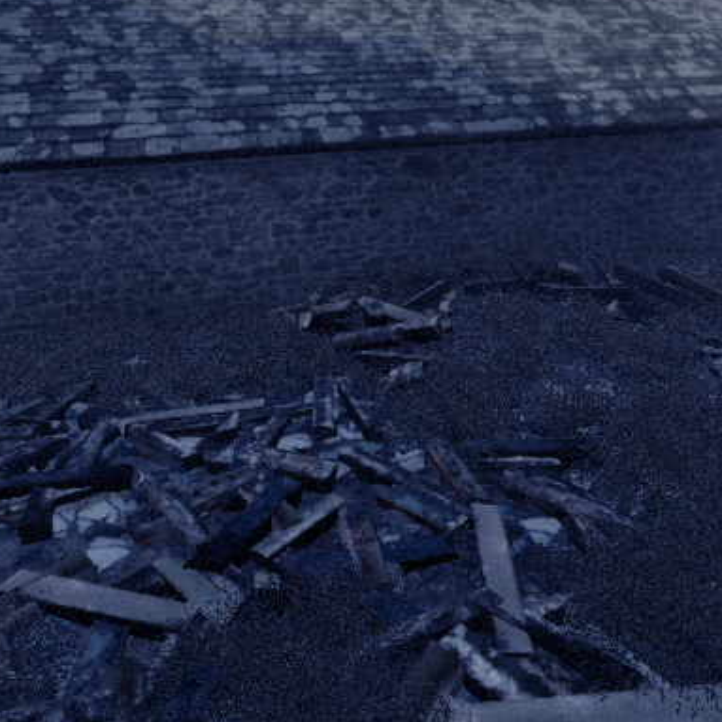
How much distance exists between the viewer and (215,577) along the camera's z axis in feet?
13.5

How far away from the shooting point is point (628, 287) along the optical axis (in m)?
8.74

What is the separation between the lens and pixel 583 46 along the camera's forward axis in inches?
446

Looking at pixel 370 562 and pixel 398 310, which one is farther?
pixel 398 310

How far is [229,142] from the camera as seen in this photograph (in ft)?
28.3

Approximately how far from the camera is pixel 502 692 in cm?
328

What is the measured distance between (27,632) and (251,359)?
367 cm

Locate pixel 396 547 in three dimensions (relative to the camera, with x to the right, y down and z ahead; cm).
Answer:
(23, 123, 435)

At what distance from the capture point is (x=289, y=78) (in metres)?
9.55

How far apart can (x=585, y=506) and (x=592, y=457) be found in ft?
2.61

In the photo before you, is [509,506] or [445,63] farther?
[445,63]

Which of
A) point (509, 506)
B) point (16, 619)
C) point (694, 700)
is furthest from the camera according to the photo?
point (509, 506)

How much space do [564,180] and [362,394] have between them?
6.53m

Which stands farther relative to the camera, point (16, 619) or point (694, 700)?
point (16, 619)

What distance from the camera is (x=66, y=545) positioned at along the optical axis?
4.63 metres

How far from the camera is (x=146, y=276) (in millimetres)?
9076

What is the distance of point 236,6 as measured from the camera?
1023 centimetres

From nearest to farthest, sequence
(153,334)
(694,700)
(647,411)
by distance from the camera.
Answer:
(694,700), (647,411), (153,334)

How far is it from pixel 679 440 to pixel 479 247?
610cm

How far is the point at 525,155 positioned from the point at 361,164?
9.75ft

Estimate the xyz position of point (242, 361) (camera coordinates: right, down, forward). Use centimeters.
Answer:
(-141, -3, 712)

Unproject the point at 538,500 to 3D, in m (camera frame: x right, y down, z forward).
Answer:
(1.32, 1.01, 4.80)

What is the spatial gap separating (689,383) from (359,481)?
3.48 meters
